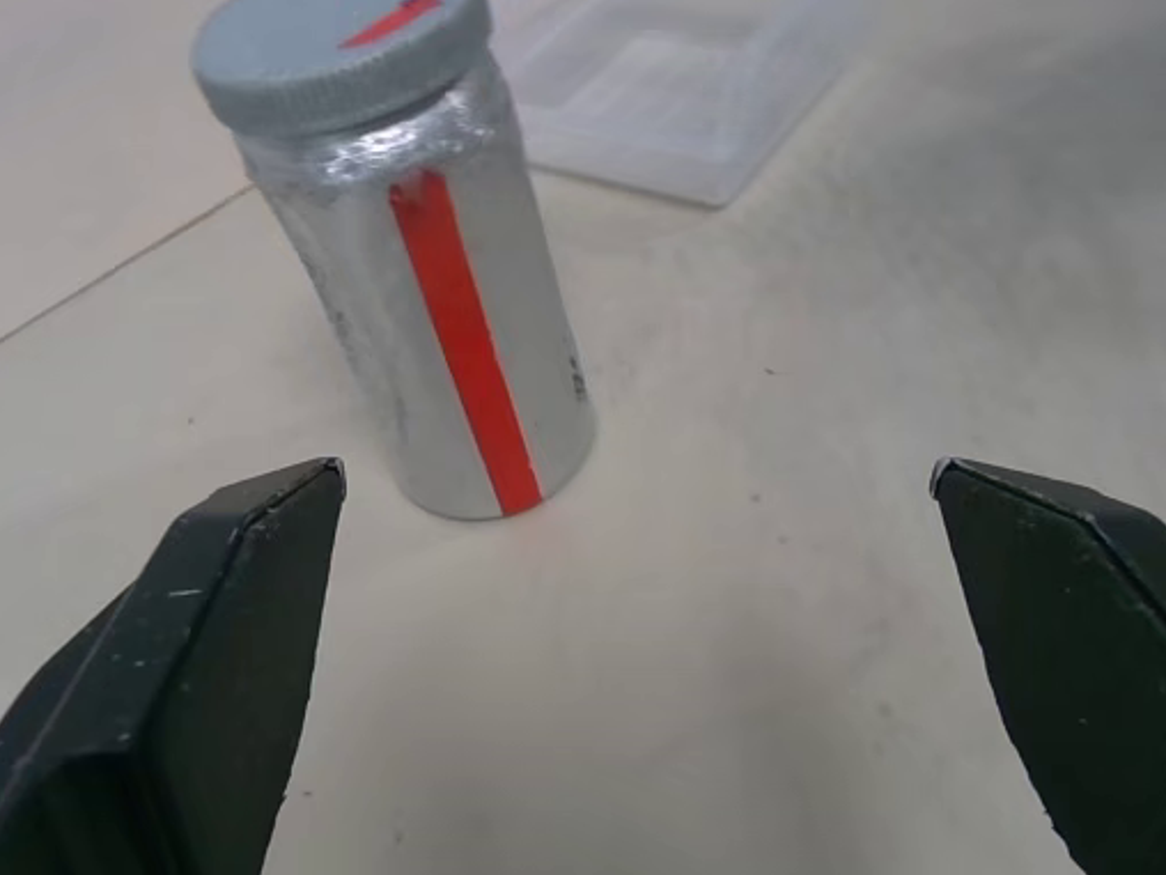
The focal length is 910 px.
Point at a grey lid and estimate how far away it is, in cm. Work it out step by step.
Pixel: (338, 42)
Endpoints: (198, 79), (488, 0)
Size in pixels = √((488 − 198)² + (79 − 0)²) = 301 px
True size ≈ 4.7 cm
Depth = focal length × true size / size in pixels = 910 × 4.7 / 301 = 14.2 cm
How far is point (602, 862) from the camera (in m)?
0.155
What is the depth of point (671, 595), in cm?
18.9
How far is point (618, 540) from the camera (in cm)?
20.1
